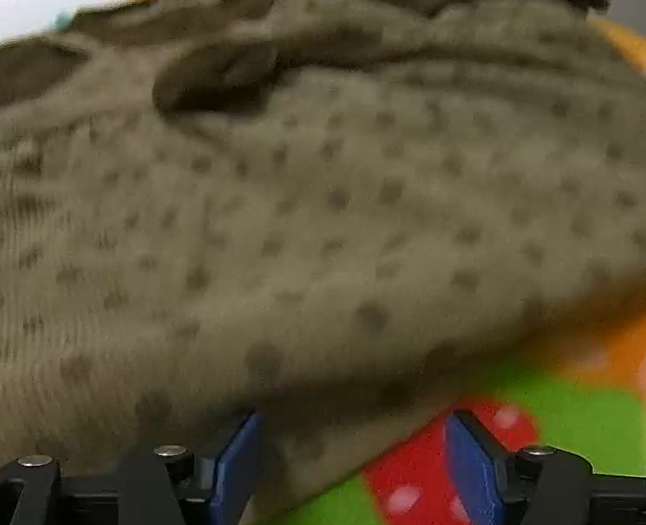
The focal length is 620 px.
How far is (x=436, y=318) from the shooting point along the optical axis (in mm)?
182

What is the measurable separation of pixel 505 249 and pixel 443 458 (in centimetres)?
7.3

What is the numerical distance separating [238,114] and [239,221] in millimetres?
82

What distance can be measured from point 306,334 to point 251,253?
0.196ft

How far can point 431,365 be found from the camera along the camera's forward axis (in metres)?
0.183

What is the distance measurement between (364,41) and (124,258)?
196 mm

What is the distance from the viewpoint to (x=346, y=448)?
17.3 centimetres

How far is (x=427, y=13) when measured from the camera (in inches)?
15.74

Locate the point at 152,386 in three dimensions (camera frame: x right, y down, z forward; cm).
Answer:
(-4.7, 3.4, 16.2)

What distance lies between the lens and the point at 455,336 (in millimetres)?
182

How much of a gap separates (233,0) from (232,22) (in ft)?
0.182

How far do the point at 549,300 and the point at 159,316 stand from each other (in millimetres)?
127

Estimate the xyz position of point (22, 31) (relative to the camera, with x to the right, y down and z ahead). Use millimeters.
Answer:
(-250, -191, 438)

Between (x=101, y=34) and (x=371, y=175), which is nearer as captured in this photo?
(x=371, y=175)

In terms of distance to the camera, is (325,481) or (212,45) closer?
(325,481)

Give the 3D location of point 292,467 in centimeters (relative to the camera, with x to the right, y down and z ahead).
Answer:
(-0.9, 5.8, 16.7)

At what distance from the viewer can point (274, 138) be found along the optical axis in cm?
26.7

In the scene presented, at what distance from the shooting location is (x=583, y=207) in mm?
223

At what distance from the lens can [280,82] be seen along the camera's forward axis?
1.038 feet

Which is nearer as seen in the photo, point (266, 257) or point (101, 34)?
point (266, 257)

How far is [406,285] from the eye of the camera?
7.28 inches

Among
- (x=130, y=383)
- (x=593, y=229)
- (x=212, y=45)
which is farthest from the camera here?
(x=212, y=45)

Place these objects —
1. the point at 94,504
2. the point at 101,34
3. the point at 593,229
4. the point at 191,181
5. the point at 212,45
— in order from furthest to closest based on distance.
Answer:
the point at 101,34 → the point at 212,45 → the point at 191,181 → the point at 593,229 → the point at 94,504
